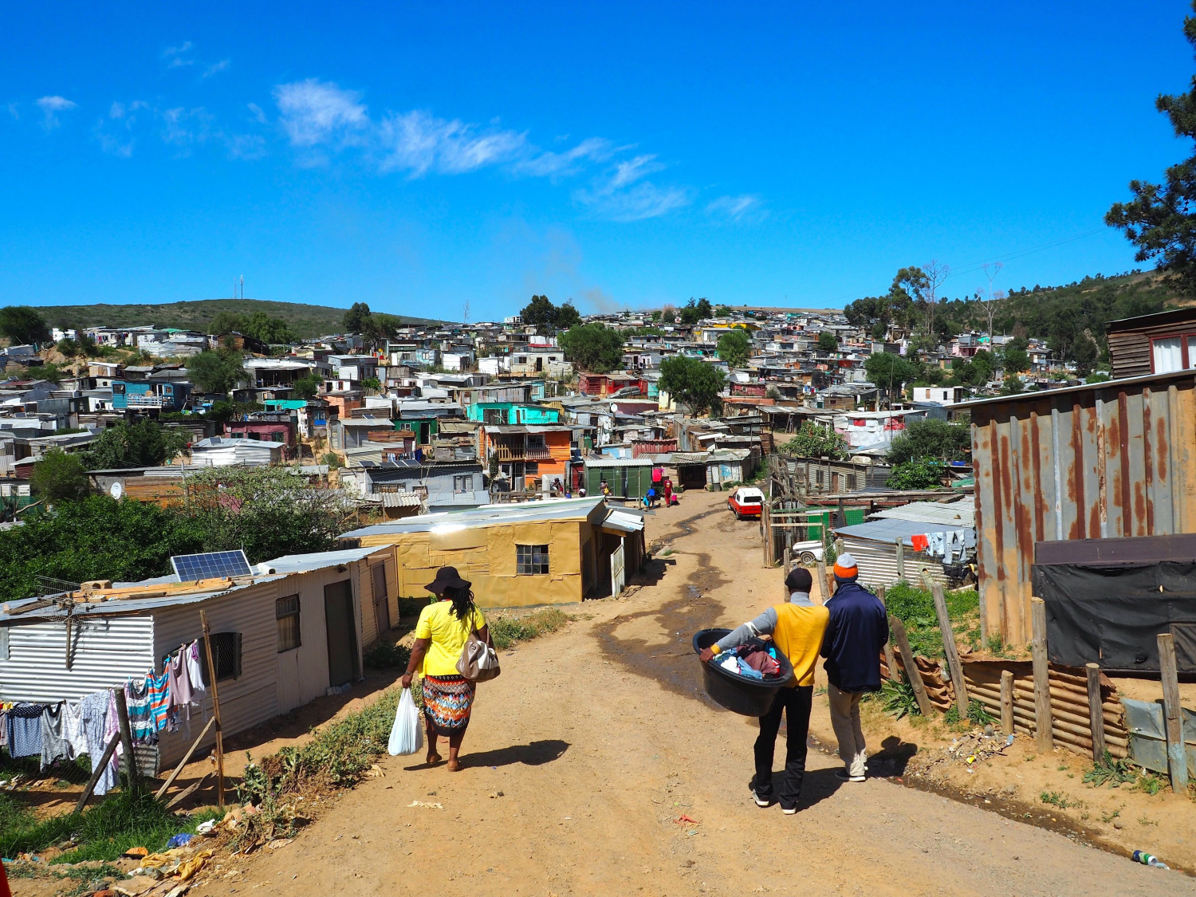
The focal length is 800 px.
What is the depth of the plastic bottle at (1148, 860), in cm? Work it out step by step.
Edge pixels: (1131, 855), (1169, 867)
True size ≈ 25.1 cm
Size in the image = sqrt((1169 - 1131)^2 + (867 - 855)^2) = 40 px
Distance = focal length * true size / size in the image = 800 * 25.1 / 40 = 502.0 cm
